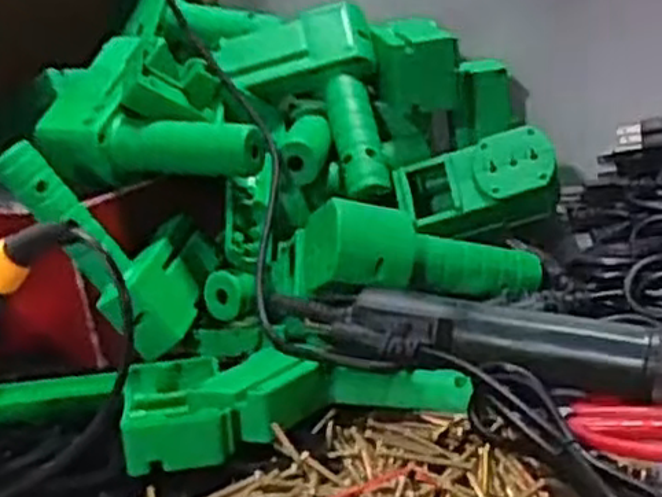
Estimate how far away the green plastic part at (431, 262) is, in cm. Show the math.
Opposite edges: (294, 255), (541, 262)
Actual size ≈ 15.5 cm
Apparent size = √((541 − 294)² + (262 − 255)²) = 247 px
Focal length ≈ 910 px
Depth = focal length × actual size ÷ apparent size = 910 × 15.5 ÷ 247 = 57.1 cm
